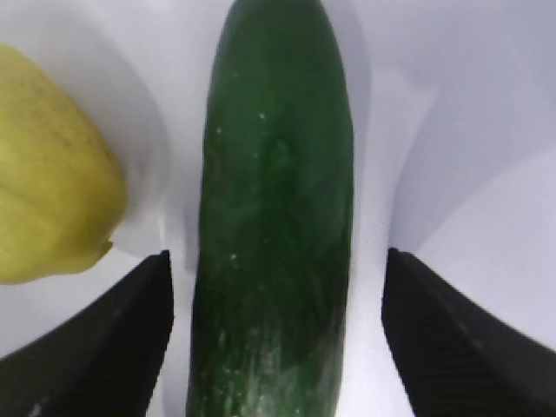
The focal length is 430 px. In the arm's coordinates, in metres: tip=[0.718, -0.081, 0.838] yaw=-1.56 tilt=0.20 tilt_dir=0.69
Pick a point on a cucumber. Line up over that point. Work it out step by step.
Cucumber: pixel (274, 218)
Where the gripper would land: (276, 282)
Offset right in the picture ≈ 0.001 m
Offset up in the picture ≈ 0.025 m
Picture right, in the arm's axes = (cos(yaw), sin(yaw)) = (cos(-1.56), sin(-1.56)) = (0.011, -1.000)
Picture up, in the arm's axes = (-sin(yaw), cos(yaw)) = (1.000, 0.011)
Move = offset right × picture right + offset up × picture up = 0.001 × (0.011, -1.000) + 0.025 × (1.000, 0.011) = (0.025, -0.001) m
Target = tip + move = (0.718, -0.081) + (0.025, -0.001) = (0.743, -0.082) m
Distance to move = √(0.025² + (-0.001)²) = 0.025 m
Lined up to begin with (within 0.02 m)? 0.025 ≥ 0.02, so no
